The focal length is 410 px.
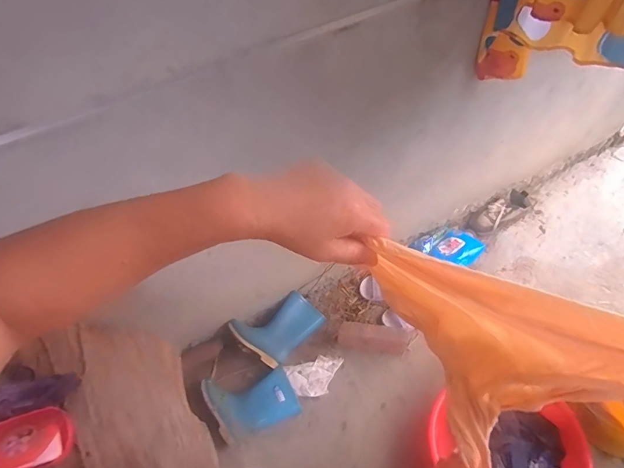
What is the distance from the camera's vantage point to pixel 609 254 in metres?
1.51

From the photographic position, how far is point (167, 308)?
3.857 feet

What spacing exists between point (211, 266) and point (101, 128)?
526mm

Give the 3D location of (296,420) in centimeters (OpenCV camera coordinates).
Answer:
(-4.4, 57.4, 125.9)

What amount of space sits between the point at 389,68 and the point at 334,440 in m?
1.04

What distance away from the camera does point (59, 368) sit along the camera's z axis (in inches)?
32.01

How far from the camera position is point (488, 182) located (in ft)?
5.02

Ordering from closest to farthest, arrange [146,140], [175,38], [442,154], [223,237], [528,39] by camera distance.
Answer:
1. [223,237]
2. [175,38]
3. [146,140]
4. [528,39]
5. [442,154]

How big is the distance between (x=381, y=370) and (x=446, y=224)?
2.024 ft

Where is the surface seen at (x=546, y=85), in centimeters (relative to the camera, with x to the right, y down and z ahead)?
(71.0, -44.7, 122.6)

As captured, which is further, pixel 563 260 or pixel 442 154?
pixel 563 260

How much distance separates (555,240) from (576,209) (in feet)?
0.63

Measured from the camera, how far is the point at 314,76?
0.85m

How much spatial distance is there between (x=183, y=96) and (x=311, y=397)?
0.96 meters

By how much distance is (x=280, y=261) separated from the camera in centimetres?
132.4

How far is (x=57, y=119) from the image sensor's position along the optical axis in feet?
2.30

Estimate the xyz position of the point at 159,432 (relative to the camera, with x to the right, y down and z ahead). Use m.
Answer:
(-0.302, 0.397, 0.827)

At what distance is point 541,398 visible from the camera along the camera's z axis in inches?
11.17

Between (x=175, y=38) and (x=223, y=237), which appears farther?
(x=175, y=38)

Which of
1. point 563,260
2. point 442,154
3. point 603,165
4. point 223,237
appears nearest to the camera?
point 223,237

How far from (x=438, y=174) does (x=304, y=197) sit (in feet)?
3.52

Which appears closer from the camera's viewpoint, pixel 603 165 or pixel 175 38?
pixel 175 38

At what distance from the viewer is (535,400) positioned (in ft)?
0.94
